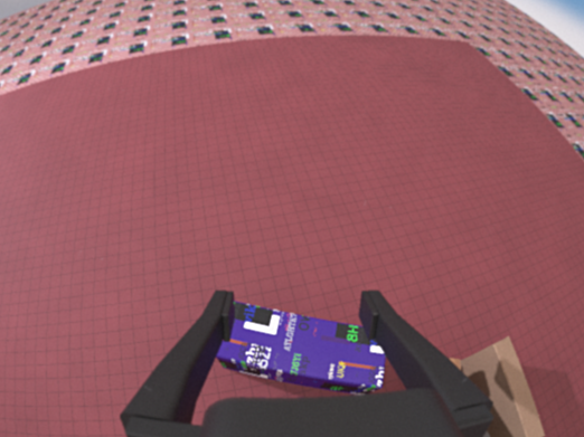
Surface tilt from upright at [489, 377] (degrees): 0
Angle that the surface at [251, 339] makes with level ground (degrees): 0
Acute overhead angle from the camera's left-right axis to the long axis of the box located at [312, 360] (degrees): 11
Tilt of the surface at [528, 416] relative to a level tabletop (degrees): 1
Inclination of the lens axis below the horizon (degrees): 55
